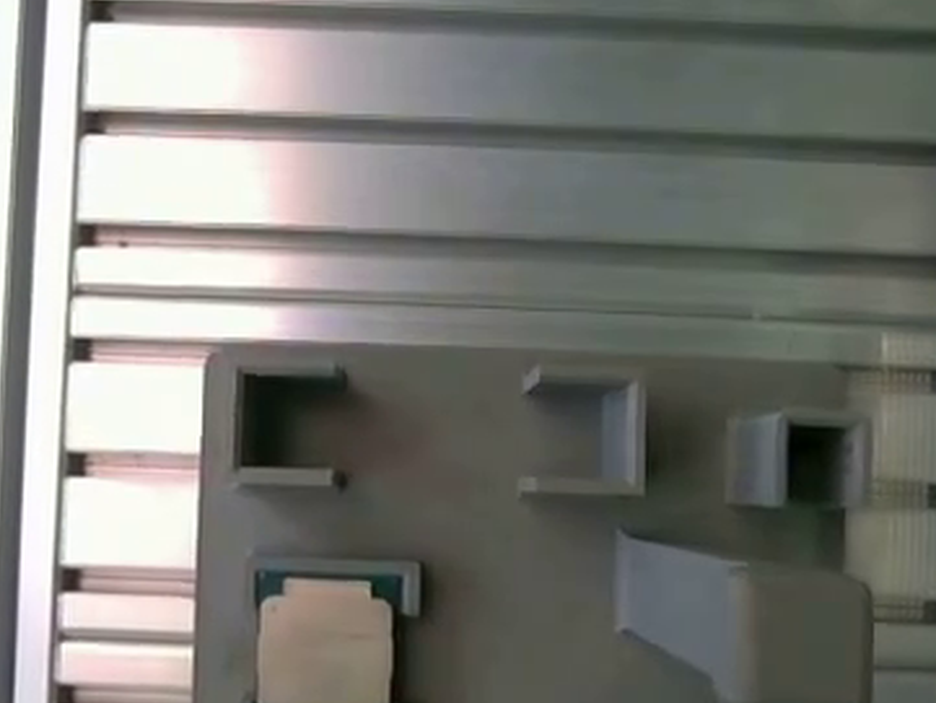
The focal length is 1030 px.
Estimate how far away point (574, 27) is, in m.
0.36
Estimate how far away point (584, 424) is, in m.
0.35
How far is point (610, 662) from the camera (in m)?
0.35
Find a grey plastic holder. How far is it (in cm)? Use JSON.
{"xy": [807, 460], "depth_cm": 33.6}
